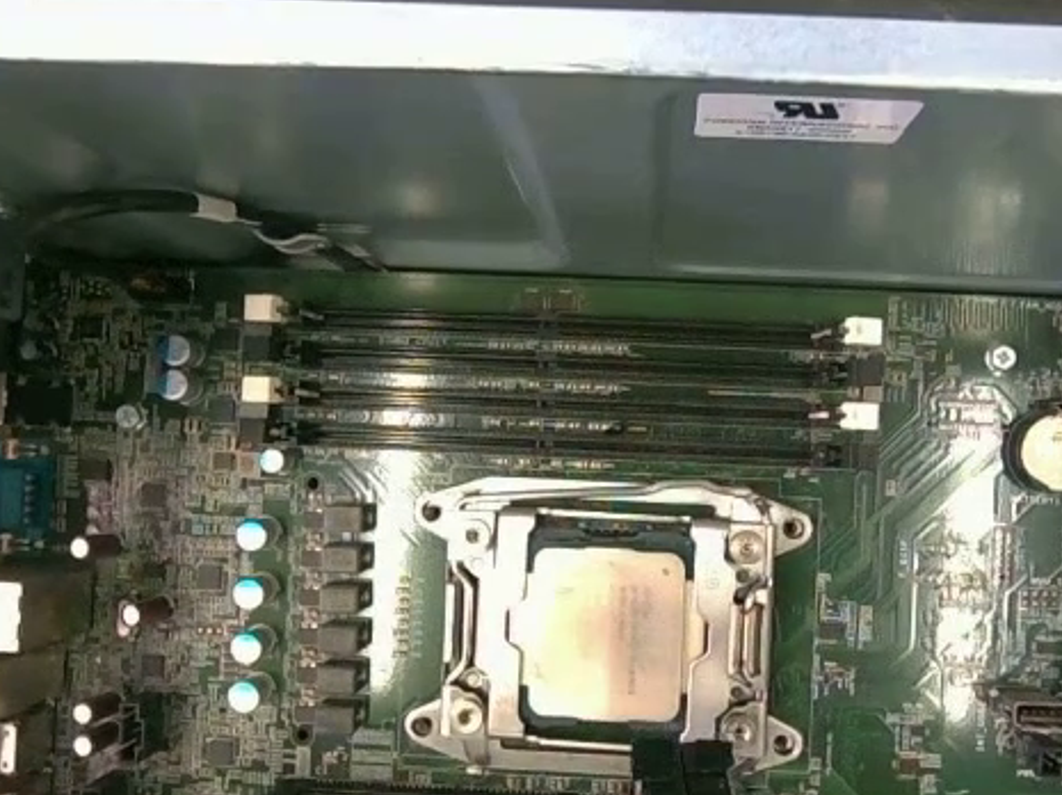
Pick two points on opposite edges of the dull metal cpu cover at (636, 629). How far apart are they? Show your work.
Actual span ≈ 8.3 cm
Opposite edges: (447, 623), (771, 634)
Apparent span = √((771 - 447)² + (634 - 623)²) = 324 px
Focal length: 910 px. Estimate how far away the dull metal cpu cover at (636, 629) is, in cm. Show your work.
Depth = focal length · actual span / apparent span = 910 · 8.3 / 324 = 23.3 cm
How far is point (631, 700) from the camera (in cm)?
22.7
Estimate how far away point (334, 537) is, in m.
0.236
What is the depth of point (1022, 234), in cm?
18.1
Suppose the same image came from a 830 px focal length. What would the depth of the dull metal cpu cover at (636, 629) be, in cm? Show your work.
Depth = focal length · actual span / apparent span = 830 · 8.3 / 324 = 21.3 cm
